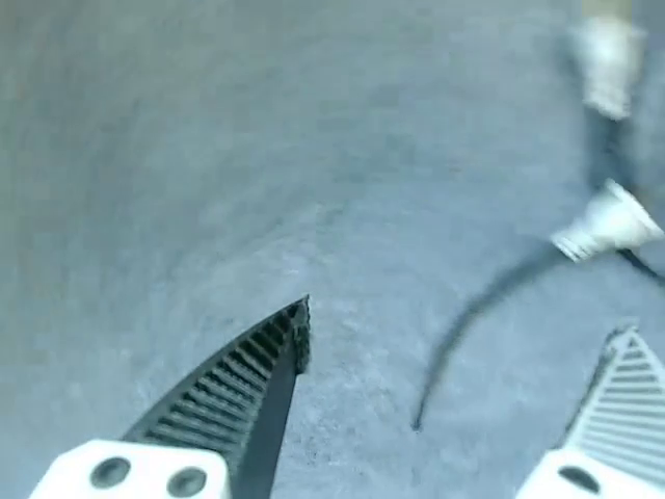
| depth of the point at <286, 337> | 4.6 inches |
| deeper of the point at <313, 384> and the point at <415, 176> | the point at <313, 384> |
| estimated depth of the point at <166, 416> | 3.5 inches |
